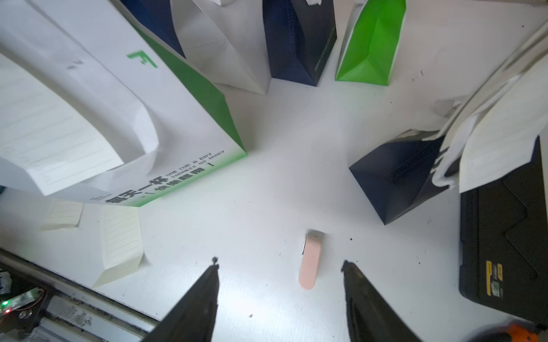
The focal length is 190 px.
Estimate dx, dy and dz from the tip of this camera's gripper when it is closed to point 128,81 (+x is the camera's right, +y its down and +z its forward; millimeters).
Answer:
(-112, -110, 47)

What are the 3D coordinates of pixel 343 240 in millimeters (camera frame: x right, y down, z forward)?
(102, 107, 301)

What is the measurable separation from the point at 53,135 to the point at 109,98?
0.05 m

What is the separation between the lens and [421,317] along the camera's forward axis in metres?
0.26

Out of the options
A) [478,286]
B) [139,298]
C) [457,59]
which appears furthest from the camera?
[457,59]

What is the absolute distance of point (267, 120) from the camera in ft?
1.24

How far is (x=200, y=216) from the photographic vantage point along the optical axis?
336 mm

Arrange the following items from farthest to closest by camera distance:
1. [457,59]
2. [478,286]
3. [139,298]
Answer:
[457,59], [139,298], [478,286]

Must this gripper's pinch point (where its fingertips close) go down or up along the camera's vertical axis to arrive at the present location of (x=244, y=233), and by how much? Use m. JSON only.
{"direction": "down", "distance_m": 0.053}

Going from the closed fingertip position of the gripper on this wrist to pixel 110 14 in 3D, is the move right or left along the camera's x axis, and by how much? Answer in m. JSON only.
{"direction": "left", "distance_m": 0.098}

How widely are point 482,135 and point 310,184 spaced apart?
0.22 meters

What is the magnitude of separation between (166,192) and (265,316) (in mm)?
246

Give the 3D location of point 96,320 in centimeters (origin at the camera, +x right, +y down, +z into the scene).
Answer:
(-29.1, 22.7, 30.6)

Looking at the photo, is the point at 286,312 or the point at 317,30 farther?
the point at 317,30

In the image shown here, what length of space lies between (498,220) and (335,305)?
0.822 feet

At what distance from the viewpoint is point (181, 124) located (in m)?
0.19

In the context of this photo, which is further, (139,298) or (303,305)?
(139,298)

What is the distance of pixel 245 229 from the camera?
32.2 centimetres

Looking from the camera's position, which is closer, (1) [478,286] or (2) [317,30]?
(1) [478,286]

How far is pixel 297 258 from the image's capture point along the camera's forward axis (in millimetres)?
300

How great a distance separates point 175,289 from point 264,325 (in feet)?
0.49

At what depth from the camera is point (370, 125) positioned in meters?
0.35

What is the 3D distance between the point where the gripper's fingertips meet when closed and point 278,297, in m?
0.23

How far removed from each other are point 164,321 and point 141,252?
344 millimetres

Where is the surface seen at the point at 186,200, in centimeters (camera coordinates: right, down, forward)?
(-16.7, 5.6, 34.7)

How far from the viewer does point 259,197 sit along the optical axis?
0.34 m

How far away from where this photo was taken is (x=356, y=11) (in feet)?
0.92
